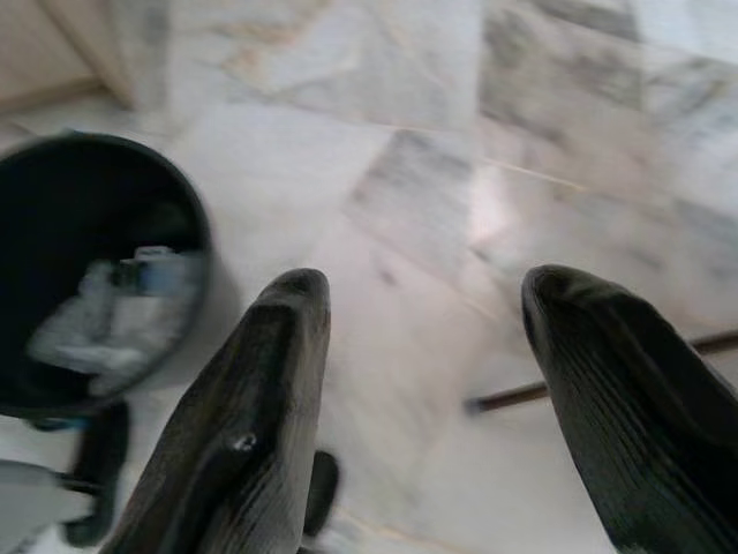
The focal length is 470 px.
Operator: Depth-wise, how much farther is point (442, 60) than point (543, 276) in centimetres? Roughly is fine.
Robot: 79
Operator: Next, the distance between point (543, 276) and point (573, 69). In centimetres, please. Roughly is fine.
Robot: 96
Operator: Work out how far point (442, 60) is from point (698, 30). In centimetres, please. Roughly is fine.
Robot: 51
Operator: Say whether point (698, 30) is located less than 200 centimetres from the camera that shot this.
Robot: yes
